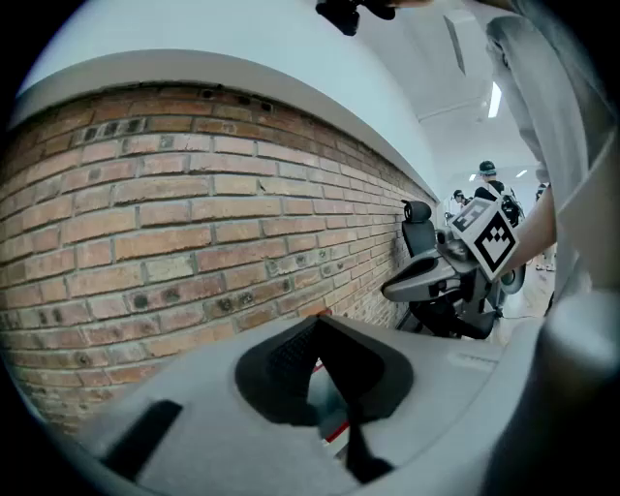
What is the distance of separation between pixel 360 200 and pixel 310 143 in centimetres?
35.7

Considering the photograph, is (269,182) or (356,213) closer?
(269,182)

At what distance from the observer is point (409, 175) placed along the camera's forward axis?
115.1 centimetres

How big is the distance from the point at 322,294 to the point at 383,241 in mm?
547

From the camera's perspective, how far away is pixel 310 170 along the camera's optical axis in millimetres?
489

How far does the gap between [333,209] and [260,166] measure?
312mm

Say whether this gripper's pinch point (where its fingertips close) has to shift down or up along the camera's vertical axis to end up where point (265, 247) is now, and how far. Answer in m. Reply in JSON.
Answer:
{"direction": "up", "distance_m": 0.050}

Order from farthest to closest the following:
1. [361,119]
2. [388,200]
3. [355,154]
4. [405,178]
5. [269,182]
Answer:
[405,178], [388,200], [355,154], [361,119], [269,182]

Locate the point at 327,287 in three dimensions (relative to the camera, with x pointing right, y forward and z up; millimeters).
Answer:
(56, 548, -158)

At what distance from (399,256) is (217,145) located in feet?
4.055

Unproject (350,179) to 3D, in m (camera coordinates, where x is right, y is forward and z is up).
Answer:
(0.172, 0.636, 0.310)

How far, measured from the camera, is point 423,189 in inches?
66.28

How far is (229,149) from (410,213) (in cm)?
98.1

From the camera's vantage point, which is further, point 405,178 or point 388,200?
point 405,178

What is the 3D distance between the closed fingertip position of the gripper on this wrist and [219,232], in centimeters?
32.3

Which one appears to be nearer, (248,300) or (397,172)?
(248,300)

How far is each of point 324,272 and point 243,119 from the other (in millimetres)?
570

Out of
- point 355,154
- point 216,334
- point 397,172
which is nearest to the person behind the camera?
point 216,334

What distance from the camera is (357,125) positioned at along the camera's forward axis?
0.498 m

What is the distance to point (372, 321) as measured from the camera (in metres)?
0.794

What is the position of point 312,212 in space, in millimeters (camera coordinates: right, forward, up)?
(-3, 495, 116)

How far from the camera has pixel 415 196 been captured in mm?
1431

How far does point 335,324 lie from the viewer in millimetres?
93

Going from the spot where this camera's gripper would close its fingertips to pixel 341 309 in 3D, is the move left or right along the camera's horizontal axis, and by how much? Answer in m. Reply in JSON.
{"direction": "right", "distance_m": 0.115}

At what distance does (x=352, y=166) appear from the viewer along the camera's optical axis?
0.648 meters

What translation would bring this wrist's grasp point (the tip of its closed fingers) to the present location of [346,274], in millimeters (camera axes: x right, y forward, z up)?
(135, 508, -70)

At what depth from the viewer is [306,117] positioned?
46.7 centimetres
